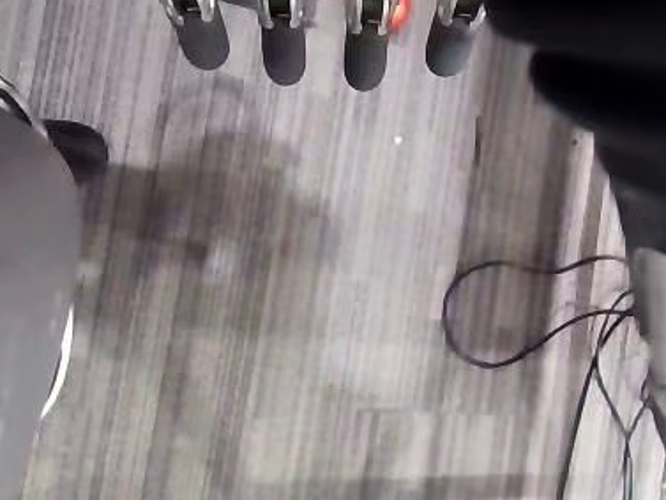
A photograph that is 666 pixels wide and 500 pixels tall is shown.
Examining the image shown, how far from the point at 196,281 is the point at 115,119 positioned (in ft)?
0.636

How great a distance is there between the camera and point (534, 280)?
0.742 meters

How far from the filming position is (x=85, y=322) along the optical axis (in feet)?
1.886

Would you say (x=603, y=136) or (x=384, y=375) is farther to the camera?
(x=384, y=375)

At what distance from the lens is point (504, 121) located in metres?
0.706

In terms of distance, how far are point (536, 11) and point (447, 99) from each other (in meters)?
0.645

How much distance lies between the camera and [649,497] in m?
0.839

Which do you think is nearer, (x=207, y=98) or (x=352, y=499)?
(x=207, y=98)

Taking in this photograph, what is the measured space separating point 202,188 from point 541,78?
1.797 ft

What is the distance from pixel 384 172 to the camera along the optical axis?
66.1 centimetres

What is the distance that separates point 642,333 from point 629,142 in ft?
0.170

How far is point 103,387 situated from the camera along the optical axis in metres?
0.586

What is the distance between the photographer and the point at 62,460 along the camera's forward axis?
0.581 m

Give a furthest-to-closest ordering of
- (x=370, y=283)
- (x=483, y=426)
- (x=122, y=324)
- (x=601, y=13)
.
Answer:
(x=483, y=426)
(x=370, y=283)
(x=122, y=324)
(x=601, y=13)

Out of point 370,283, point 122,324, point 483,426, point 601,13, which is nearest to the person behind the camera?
point 601,13

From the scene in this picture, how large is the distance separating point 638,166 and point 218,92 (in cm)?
57.1

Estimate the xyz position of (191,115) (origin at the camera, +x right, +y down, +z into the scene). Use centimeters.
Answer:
(-15.5, -14.9, 58.7)

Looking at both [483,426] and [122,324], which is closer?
[122,324]

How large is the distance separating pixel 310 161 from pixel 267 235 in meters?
0.101

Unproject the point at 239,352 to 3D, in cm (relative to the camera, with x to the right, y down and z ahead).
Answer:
(-10.6, 11.5, 62.7)

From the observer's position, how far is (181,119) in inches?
22.99

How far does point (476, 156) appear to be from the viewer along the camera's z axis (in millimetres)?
698

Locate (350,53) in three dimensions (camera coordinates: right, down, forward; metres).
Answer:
(0.006, -0.060, 0.161)
